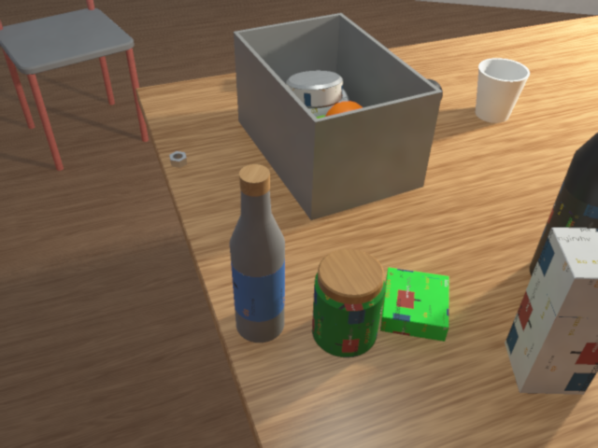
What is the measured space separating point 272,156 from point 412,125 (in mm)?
236

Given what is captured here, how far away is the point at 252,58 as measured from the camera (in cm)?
91.5

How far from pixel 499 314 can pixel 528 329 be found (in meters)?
0.107

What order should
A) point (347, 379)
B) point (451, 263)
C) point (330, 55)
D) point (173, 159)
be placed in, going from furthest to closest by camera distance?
point (330, 55) → point (173, 159) → point (451, 263) → point (347, 379)

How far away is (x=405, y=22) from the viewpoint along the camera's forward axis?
11.871ft

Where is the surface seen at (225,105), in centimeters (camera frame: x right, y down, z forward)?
(-13.9, -22.6, 112.0)

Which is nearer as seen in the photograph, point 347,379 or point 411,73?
point 347,379

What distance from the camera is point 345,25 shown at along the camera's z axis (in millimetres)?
1018

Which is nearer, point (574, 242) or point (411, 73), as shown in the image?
point (574, 242)

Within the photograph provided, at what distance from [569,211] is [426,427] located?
0.305m

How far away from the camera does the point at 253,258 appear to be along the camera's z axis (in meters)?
0.615

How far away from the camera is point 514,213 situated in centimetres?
89.8

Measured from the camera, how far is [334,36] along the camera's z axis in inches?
41.22

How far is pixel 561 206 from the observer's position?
0.714 meters

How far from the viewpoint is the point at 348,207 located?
35.26 inches

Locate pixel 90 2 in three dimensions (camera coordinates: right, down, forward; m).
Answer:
(-0.885, -0.940, 2.503)

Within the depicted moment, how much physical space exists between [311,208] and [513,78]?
0.503 m
